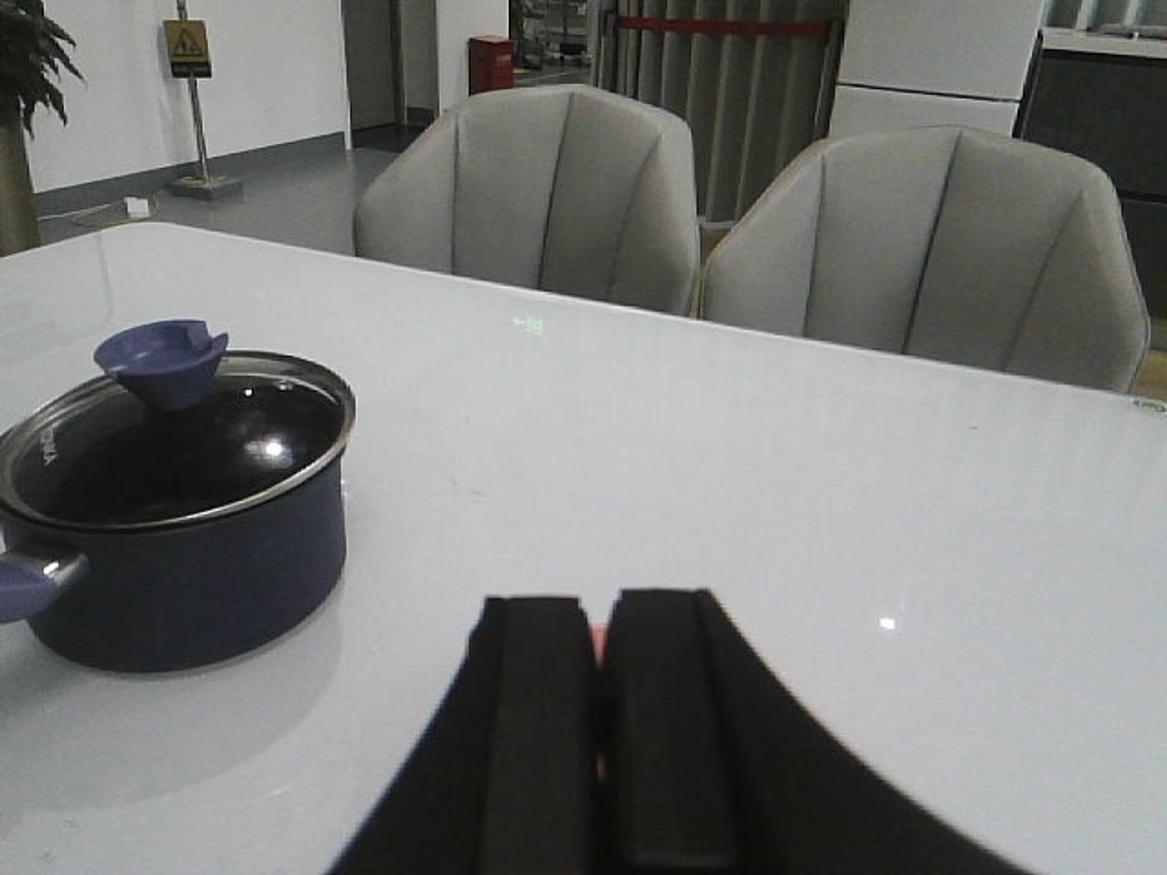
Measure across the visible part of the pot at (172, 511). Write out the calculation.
Physical size ≈ 17.2 cm
Edge pixels: (177, 321), (177, 668)
Size in pixels = 668 - 321 = 347 px
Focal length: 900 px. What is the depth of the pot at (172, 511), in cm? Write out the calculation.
Depth = focal length · physical size / size in pixels = 900 · 17.2 / 347 = 44.6 cm
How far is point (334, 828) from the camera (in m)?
0.363
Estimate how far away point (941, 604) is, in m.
0.516
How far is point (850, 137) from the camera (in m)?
1.126
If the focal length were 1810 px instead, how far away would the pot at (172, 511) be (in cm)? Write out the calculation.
Depth = focal length · physical size / size in pixels = 1810 · 17.2 / 347 = 89.7 cm
